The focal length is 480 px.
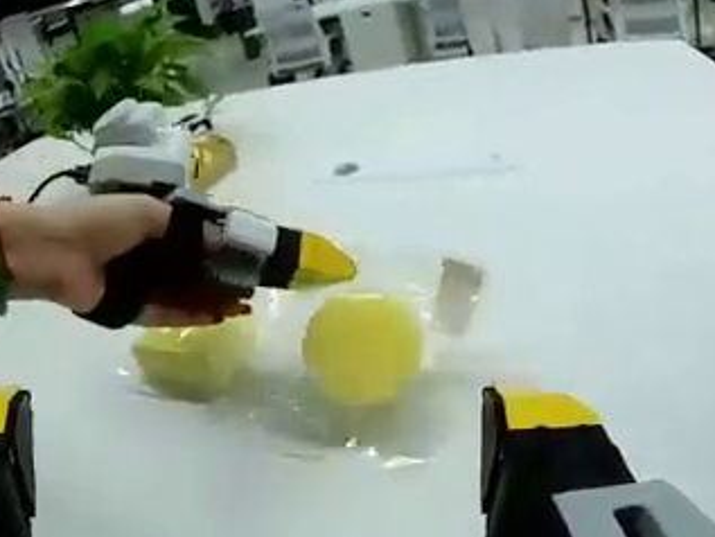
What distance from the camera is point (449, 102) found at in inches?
32.04

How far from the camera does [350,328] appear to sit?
0.309 meters

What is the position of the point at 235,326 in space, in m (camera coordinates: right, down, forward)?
(-0.098, 0.048, 0.380)

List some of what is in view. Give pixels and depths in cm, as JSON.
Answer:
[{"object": "round yellow silicone block", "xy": [362, 341], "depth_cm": 30.7}, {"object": "white table", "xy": [659, 217], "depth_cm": 40.8}, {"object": "potted plant", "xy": [122, 59], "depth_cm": 70.9}]

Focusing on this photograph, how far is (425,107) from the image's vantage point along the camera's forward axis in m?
0.825

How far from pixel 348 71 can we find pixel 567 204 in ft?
10.109

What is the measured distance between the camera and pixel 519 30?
8.273 ft

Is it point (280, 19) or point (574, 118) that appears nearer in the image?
point (574, 118)

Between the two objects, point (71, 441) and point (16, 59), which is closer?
point (71, 441)

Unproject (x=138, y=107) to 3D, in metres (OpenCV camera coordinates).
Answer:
(-0.146, -0.107, 0.283)

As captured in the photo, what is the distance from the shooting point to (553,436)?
90 mm

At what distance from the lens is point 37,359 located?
0.427 m

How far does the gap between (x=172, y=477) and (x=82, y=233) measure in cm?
18.3

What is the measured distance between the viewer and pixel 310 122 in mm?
898

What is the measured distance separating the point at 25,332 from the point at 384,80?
900 mm

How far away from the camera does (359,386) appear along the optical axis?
1.001 feet

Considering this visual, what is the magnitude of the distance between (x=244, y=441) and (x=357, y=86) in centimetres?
91.0

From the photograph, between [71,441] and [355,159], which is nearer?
[71,441]
